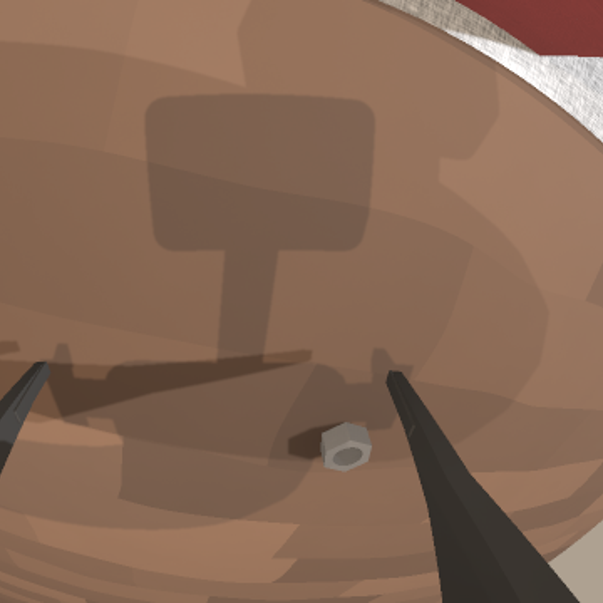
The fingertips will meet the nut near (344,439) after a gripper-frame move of 0.05 meters right, 0.04 meters down and 0.01 meters forward.
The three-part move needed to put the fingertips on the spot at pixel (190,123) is 0.00 meters left, 0.07 meters up and 0.02 meters forward.
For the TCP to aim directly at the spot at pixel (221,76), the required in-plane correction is 0.00 meters right and 0.08 meters up.
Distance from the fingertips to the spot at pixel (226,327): 0.02 meters.
